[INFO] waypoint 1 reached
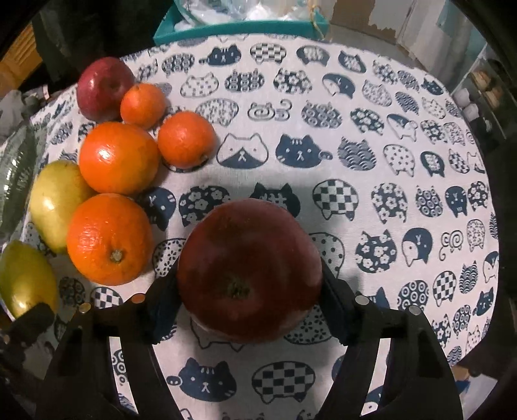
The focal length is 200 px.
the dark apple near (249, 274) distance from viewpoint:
2.6 in
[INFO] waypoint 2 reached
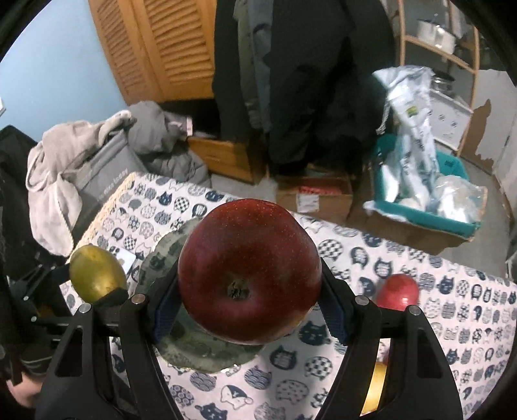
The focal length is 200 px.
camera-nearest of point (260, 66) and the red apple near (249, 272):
the red apple near (249, 272)
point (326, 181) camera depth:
27.5 in
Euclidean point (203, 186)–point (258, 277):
35.5 in
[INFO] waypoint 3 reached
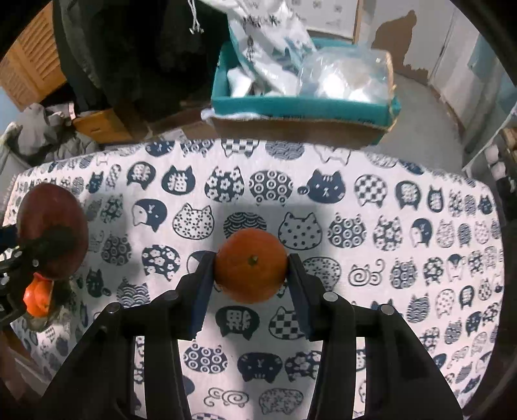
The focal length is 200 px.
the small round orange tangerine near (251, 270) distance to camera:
3.8 in
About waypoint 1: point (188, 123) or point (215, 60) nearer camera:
point (188, 123)
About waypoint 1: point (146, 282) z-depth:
5.1 in
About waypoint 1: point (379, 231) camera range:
5.4 in
